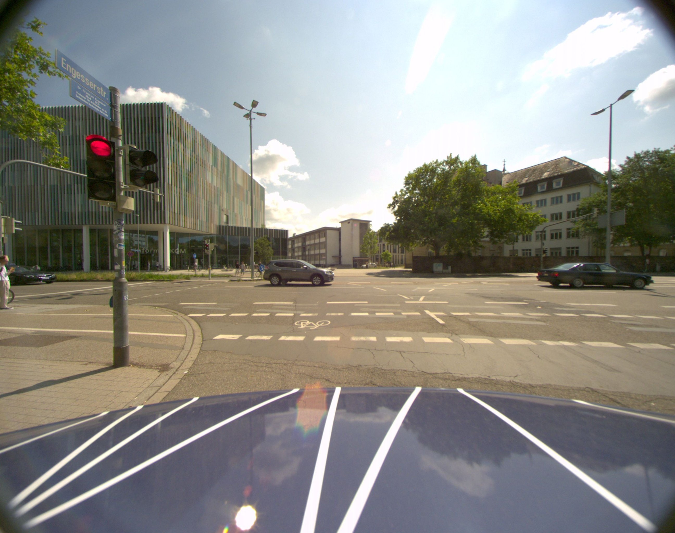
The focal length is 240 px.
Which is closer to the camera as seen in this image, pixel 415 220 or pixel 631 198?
pixel 415 220

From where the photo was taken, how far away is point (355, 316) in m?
7.44

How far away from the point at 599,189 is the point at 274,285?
5923 centimetres

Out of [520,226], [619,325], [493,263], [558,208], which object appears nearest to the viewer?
[619,325]

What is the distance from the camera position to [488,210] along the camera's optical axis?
27655 mm

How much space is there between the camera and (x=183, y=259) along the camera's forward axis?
50625 mm

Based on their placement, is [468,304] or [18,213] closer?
[468,304]

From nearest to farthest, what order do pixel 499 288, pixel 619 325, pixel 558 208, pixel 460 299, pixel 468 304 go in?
pixel 619 325 < pixel 468 304 < pixel 460 299 < pixel 499 288 < pixel 558 208

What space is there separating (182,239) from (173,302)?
48.4 m

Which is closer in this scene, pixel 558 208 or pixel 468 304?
pixel 468 304

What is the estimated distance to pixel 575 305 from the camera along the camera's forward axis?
9.58 metres

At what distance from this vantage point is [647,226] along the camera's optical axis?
30688 mm

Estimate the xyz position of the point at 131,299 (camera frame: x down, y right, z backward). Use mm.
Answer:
(1446, -9991, -11433)

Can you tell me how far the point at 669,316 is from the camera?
7877 mm

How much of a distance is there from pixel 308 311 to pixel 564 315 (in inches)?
334

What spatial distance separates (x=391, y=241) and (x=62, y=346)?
114 ft

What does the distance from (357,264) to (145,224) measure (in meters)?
45.1

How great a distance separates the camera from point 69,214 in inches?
1589

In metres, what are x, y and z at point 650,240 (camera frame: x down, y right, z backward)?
(-4.12, 44.25, -33.70)

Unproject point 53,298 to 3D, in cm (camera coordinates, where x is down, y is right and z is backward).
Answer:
(144, -1411, -1171)

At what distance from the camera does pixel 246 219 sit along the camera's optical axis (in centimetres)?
6820

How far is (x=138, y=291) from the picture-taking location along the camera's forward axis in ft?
46.1

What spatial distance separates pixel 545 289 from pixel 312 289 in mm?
14433
